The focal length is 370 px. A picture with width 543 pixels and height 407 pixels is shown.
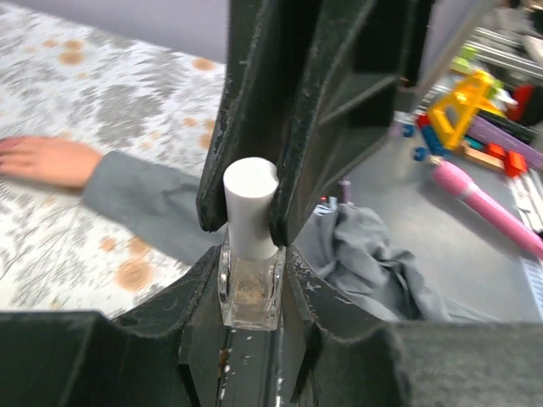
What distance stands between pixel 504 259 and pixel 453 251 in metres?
0.097

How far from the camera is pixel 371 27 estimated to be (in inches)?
4.83

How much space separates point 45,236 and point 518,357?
496 millimetres

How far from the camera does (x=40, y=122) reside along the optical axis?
52.9 centimetres

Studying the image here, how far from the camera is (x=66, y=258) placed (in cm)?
42.1

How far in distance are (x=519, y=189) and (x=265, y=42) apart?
81.1 cm

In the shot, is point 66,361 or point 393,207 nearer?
point 66,361

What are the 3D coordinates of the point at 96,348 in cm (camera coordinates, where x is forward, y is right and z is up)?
(3.6, -1.8, -1.5)

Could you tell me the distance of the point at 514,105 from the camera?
34.15 inches

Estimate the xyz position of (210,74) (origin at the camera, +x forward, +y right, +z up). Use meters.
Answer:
(0.707, -0.119, 0.252)

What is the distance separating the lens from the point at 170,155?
21.96 inches

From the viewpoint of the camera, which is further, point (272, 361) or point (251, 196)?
point (272, 361)

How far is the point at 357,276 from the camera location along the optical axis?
429mm

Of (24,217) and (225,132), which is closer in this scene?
(225,132)

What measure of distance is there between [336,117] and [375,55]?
3.7 centimetres

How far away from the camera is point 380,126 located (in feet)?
0.460

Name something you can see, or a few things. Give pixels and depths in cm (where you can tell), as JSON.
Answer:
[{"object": "small clear nail polish bottle", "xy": [250, 292]}, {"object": "grey sleeve", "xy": [142, 199], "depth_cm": 46.0}, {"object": "white cap", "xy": [250, 199], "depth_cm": 9.5}]

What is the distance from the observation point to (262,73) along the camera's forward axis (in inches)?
4.13
